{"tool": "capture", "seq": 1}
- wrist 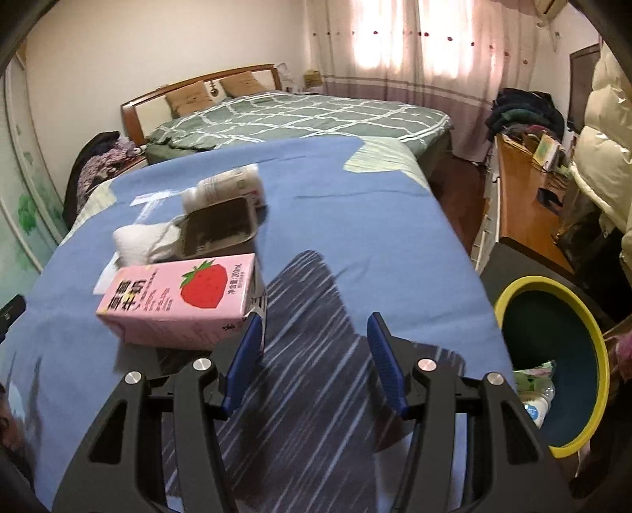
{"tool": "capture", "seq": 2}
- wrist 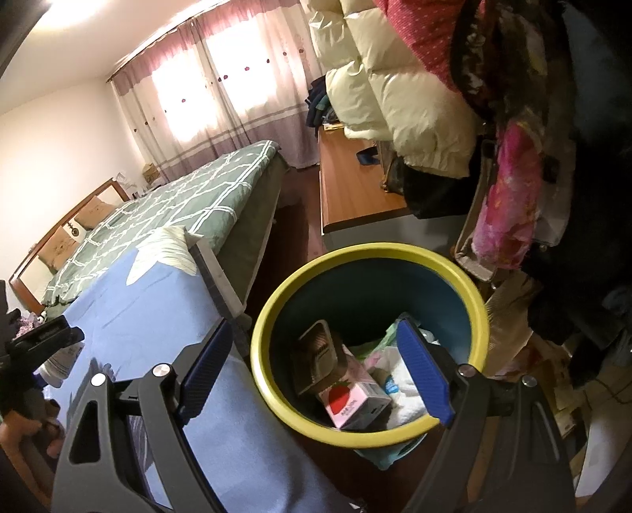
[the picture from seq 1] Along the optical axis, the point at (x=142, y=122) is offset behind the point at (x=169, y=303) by 144.9 centimeters.
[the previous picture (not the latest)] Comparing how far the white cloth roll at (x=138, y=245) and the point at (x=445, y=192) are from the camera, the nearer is the white cloth roll at (x=138, y=245).
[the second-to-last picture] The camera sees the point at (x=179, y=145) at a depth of 132.6 centimeters.
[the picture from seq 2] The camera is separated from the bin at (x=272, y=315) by 26.8 centimeters.
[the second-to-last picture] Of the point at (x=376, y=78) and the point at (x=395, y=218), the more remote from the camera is the point at (x=376, y=78).
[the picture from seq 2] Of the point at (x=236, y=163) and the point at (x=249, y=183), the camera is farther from the point at (x=236, y=163).
